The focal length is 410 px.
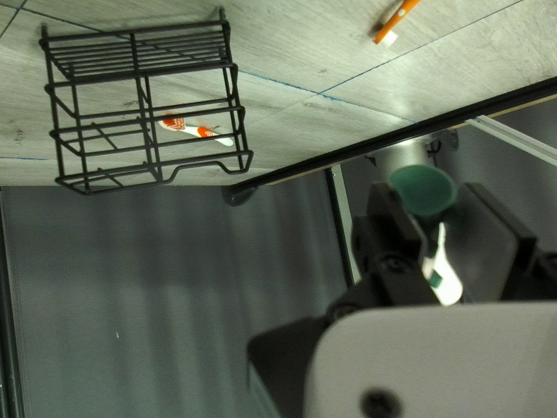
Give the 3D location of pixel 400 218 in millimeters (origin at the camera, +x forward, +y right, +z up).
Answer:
(132, 38, -3)

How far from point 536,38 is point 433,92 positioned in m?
0.132

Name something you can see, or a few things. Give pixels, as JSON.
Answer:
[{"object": "white-and-red toothbrush", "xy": [195, 131]}]

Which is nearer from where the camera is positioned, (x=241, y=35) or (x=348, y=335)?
(x=348, y=335)

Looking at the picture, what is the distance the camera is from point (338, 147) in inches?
30.69

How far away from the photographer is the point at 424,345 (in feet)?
0.251

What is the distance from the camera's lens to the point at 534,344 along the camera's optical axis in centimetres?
7.7

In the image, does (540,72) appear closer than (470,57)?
No

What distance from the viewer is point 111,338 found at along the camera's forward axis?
0.794 meters

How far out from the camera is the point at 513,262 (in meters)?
0.126

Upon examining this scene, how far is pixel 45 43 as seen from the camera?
0.254 meters

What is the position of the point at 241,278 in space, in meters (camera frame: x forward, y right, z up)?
(1.003, -0.089, -0.166)

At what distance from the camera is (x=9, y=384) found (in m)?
0.675

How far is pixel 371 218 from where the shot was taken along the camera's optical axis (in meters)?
0.147

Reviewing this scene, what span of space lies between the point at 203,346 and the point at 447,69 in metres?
0.727

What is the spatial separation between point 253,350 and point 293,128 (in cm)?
51.7

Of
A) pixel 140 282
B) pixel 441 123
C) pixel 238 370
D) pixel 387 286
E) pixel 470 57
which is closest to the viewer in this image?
pixel 387 286

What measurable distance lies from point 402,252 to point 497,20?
34.0 cm
